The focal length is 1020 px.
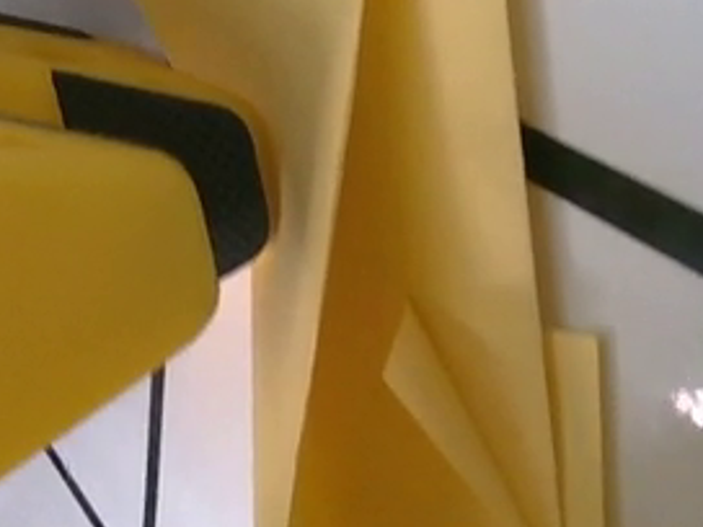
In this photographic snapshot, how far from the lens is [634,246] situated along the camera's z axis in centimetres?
7.3

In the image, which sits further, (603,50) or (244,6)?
(244,6)

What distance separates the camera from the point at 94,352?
0.256 feet

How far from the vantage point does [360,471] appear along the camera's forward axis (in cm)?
9.9

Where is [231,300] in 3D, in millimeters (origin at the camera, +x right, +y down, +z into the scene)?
(-14, 4, 121)

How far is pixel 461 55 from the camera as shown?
7.9 centimetres

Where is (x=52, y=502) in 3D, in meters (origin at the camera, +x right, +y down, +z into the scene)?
(-0.059, 0.047, 0.196)

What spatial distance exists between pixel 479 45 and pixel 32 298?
0.125ft

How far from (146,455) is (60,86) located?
0.219 ft

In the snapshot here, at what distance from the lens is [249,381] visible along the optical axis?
121 mm

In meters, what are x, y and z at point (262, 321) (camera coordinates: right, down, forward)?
(-0.010, 0.006, 0.107)

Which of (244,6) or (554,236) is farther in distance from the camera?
(244,6)

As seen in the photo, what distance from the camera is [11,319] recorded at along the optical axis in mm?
74

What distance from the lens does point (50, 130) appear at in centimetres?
8.1

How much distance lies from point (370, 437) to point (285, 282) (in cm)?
1.8

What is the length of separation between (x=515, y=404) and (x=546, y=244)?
0.042ft

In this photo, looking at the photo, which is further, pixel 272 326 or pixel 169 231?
pixel 272 326

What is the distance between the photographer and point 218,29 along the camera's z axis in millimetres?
103

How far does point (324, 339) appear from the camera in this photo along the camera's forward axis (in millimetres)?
99

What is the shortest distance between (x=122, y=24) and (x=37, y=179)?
64mm

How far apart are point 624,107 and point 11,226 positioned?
4.4 centimetres
